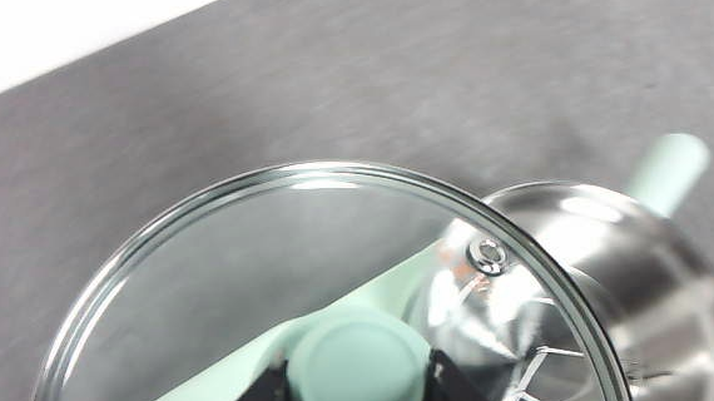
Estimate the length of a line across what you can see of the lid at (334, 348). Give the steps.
True size ≈ 15.7 cm
Endpoints: (51, 348), (610, 348)
Apparent size = 610 − 51 = 559 px
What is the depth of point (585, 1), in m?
0.553
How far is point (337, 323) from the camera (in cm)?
11.7
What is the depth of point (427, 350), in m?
0.117
